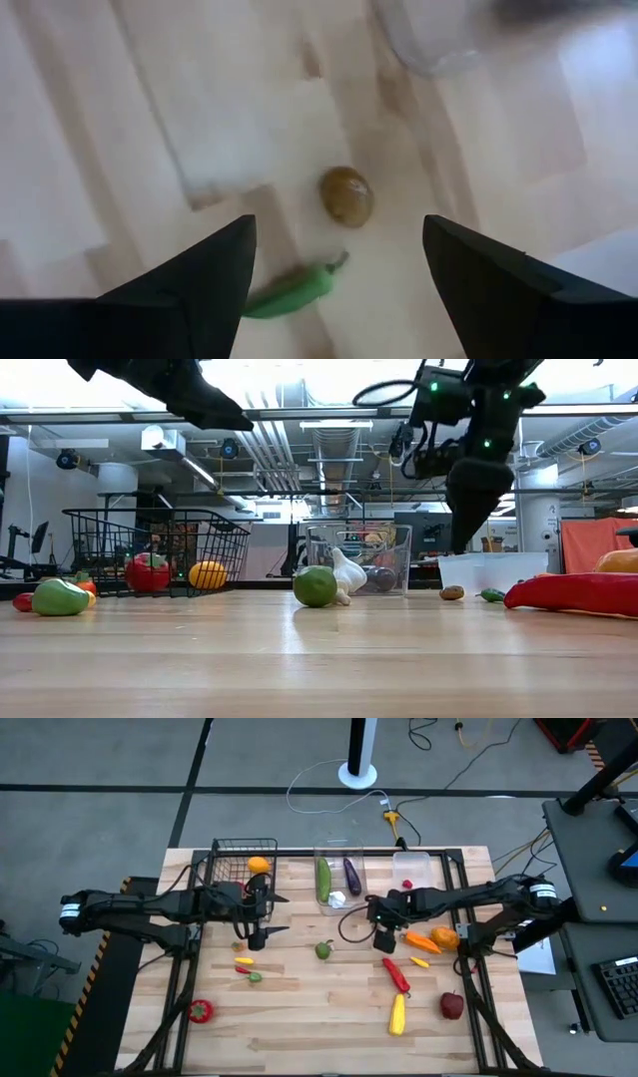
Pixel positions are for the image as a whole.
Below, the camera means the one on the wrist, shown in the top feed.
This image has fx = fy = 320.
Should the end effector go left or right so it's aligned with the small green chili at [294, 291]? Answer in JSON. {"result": "left"}
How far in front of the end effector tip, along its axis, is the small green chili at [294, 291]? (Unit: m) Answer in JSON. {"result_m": 0.036}
